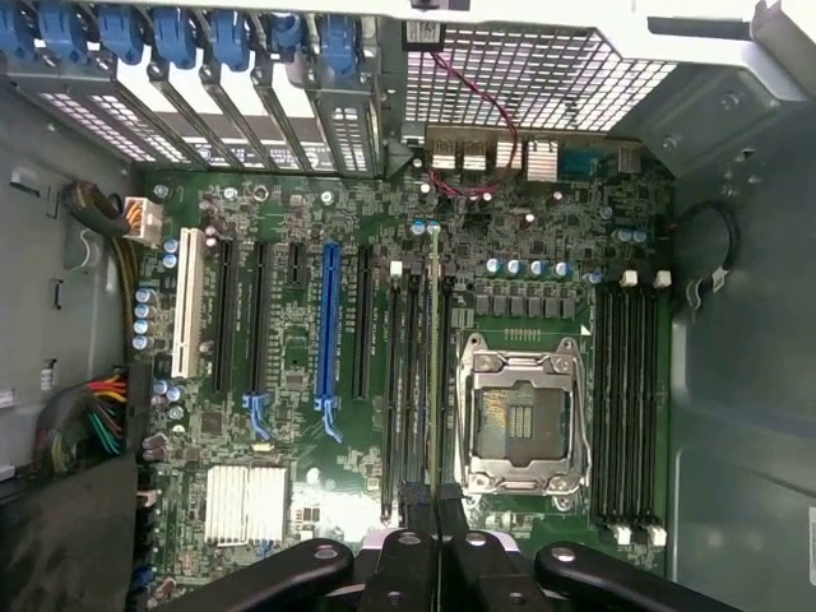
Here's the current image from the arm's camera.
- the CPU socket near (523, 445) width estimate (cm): 7.5
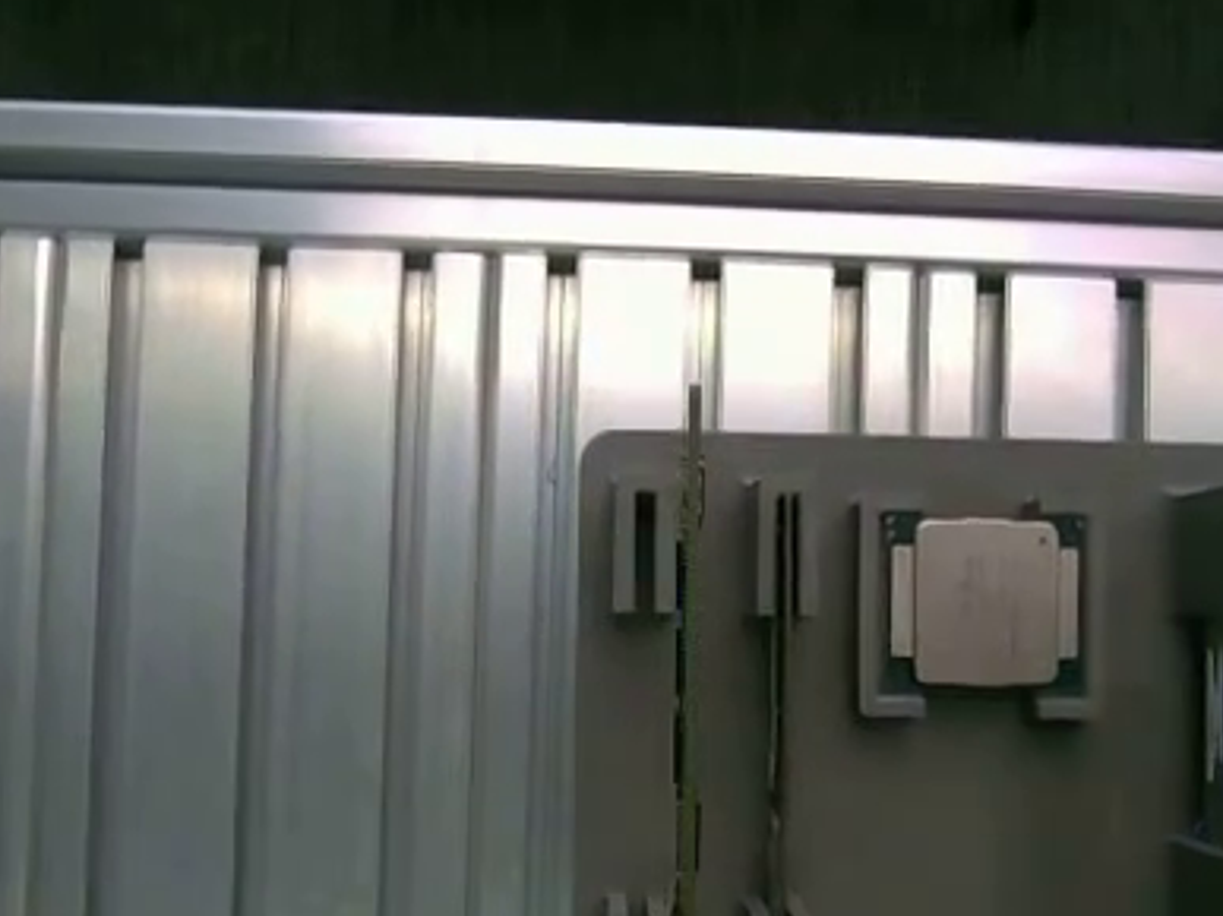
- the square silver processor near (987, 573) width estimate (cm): 3.8
